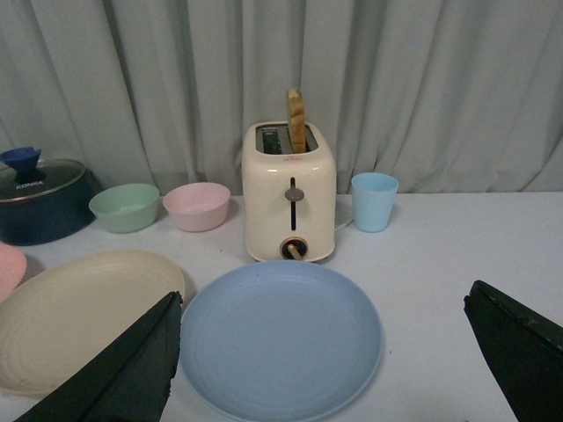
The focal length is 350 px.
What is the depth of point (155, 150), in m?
0.67
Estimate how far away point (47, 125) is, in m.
0.63
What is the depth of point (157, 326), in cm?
8.8
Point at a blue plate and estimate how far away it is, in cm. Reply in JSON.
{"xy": [280, 345], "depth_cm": 39.6}
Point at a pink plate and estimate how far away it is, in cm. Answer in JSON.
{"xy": [12, 258], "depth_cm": 52.6}
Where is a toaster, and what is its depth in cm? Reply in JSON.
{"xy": [288, 186], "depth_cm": 44.9}
